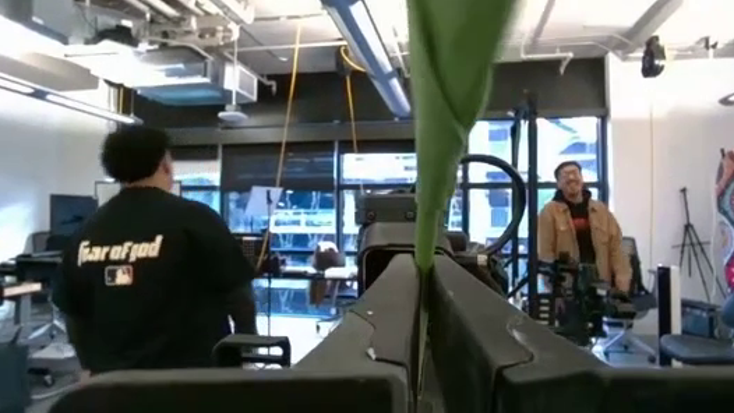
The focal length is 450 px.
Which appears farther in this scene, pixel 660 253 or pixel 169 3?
pixel 660 253

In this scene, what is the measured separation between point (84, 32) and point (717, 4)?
5.11 meters

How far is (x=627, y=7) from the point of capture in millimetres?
3737

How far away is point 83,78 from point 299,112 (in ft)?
7.07

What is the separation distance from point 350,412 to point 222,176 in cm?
527.0

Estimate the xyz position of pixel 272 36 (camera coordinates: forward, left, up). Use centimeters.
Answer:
(445.6, 92.7, 167.4)

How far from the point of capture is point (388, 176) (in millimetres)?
4677

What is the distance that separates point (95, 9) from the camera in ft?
12.08

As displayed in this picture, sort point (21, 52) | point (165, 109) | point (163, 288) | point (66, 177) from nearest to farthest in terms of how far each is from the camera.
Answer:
point (163, 288) → point (21, 52) → point (66, 177) → point (165, 109)

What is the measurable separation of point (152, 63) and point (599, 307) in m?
4.18

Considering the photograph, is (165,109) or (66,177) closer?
(66,177)

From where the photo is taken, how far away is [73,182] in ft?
15.23

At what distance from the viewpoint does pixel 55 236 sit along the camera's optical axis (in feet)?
11.16

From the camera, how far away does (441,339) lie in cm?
8.7

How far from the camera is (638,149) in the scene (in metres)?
4.25

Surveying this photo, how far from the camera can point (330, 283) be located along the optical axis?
4390 mm

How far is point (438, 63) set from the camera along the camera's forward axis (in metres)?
0.08

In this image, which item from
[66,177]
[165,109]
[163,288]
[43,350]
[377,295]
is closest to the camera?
[377,295]

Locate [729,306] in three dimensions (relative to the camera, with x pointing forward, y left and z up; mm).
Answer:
(2734, -2264, -624)

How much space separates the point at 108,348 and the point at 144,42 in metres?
3.37

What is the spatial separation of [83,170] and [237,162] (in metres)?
1.55

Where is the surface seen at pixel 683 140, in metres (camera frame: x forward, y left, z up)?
(4.049, -2.927, 0.614)
